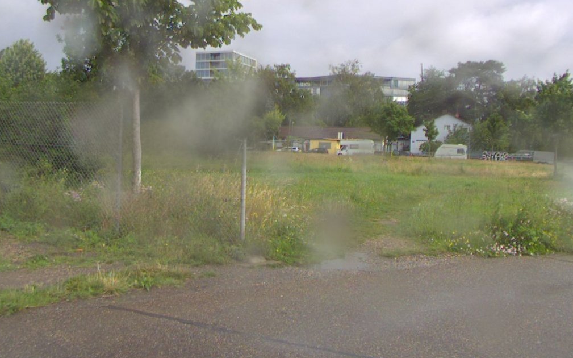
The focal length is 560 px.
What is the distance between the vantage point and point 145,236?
7592mm

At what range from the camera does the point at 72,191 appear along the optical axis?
8.98 meters

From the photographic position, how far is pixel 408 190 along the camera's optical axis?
17011 millimetres

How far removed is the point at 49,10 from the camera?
8907 mm

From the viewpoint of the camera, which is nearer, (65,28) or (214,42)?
(214,42)

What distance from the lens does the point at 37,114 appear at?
35.3 feet

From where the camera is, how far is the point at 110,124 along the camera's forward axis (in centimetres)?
799

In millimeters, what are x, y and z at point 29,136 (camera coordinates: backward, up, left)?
(-10559, 802, 5149)

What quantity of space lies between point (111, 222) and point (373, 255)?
12.4 feet

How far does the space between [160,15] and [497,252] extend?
6429mm

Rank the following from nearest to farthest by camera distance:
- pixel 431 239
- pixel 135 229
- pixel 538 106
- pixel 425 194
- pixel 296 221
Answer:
pixel 135 229, pixel 296 221, pixel 431 239, pixel 425 194, pixel 538 106

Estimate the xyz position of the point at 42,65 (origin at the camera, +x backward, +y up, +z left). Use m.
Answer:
(-38.48, 7.97, 17.78)

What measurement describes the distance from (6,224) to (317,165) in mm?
19400

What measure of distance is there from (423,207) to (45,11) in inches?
317

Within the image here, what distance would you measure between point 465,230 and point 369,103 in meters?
62.6

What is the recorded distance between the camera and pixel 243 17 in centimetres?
1014

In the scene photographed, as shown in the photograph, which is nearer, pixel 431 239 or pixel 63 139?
pixel 431 239

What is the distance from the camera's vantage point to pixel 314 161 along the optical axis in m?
27.5

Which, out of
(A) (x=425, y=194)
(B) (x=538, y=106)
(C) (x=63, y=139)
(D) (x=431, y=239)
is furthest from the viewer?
(B) (x=538, y=106)

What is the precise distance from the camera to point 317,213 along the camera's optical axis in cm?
1018

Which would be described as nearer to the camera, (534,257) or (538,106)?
(534,257)

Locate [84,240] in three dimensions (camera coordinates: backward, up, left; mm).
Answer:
(-7636, -839, 2858)

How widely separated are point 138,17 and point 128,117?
245 centimetres
